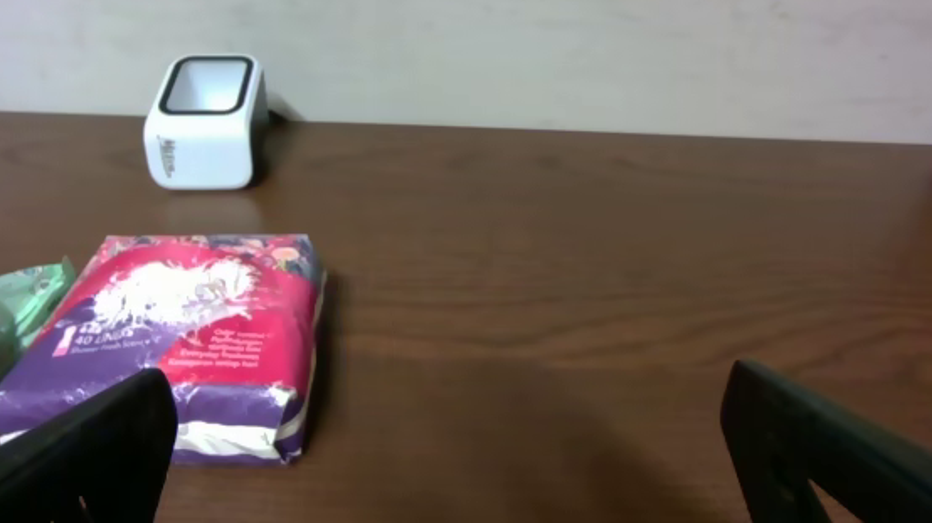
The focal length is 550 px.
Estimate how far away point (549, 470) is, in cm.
26.0
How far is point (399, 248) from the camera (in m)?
0.41
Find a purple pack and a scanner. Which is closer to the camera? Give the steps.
Purple pack: at (175, 338), depth ≈ 24.4 cm
Scanner: at (206, 121), depth ≈ 45.0 cm
Depths: 24.4 < 45.0
Closer to the camera: purple pack
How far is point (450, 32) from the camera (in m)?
0.55
